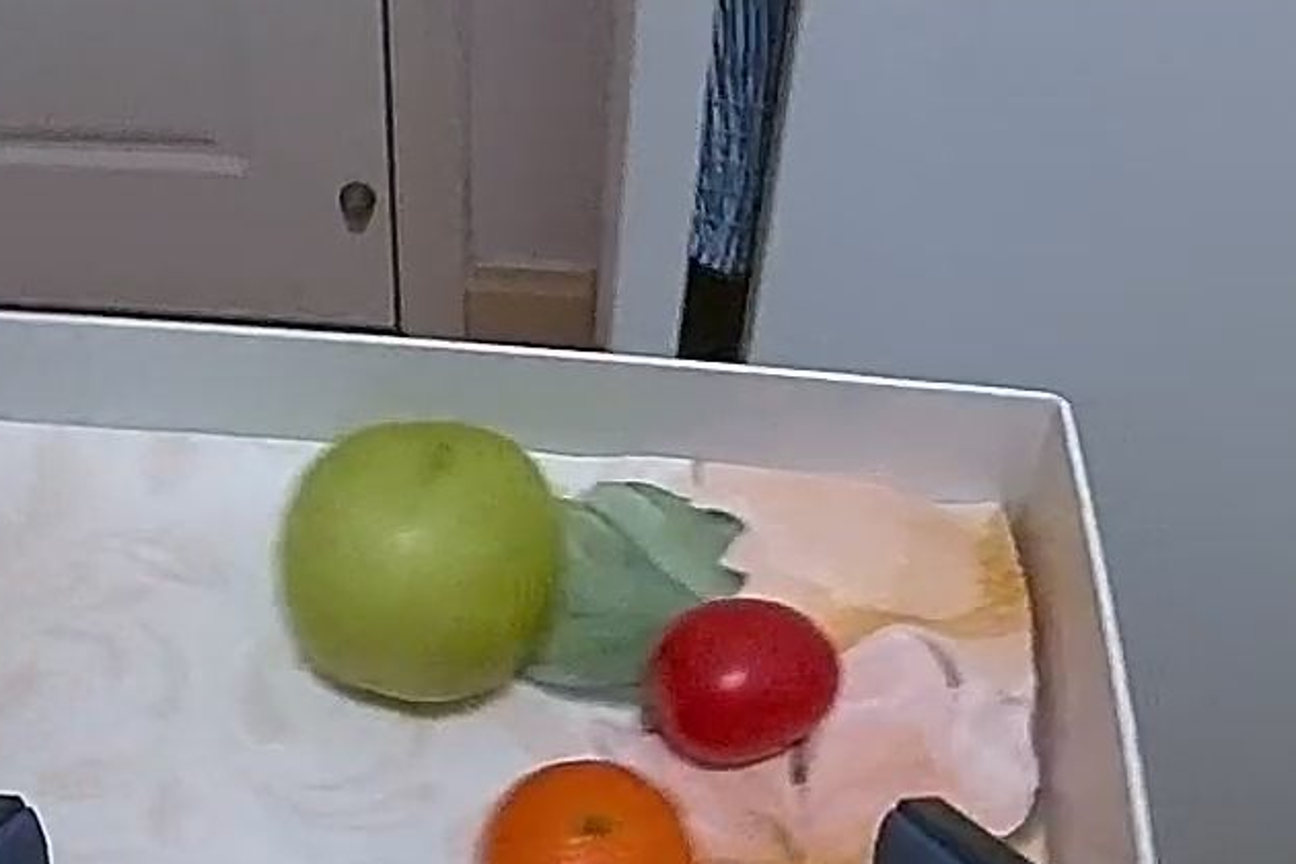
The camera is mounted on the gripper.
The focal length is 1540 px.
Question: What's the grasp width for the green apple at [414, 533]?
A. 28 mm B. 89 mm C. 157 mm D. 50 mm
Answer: D.

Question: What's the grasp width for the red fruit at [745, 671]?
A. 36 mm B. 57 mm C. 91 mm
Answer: A.

